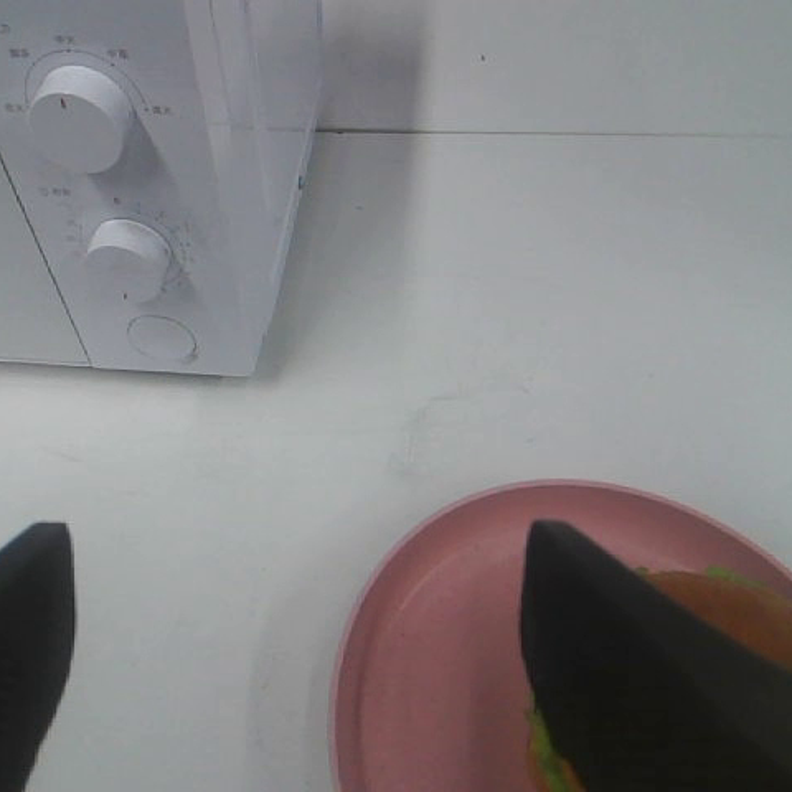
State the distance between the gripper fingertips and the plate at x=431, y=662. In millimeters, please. 260
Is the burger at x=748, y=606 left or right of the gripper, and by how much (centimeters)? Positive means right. 14.5
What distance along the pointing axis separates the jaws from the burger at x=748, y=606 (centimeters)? 11.5
